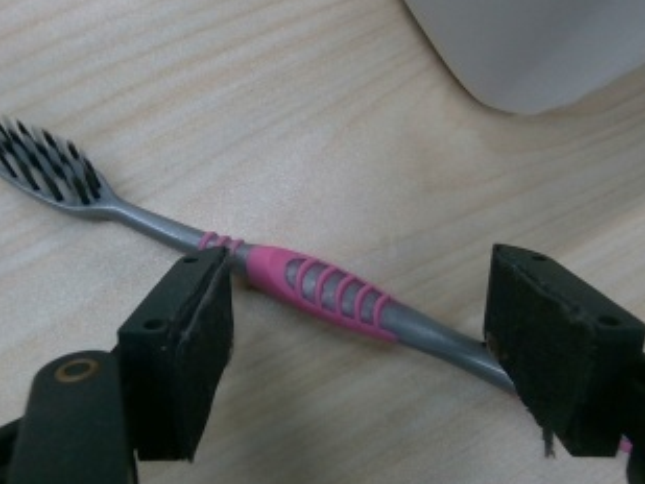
Input: Between the spot at pixel (575,426) and the spot at pixel (94,261), which is nearer the lens?
Output: spot at pixel (575,426)
Input: Distance of the spot at pixel (234,426) from the lens (m)?
Output: 0.109
Input: The spot at pixel (328,259) — depth (m)?
Output: 0.118
Input: Would you say the spot at pixel (372,278) sits under 0.055 metres away from the camera? (yes/no)
Output: no
Input: Distance of the spot at pixel (449,255) from the lens (m)?
Output: 0.121
Input: distance camera the spot at pixel (243,451)
(in m)
Output: 0.108
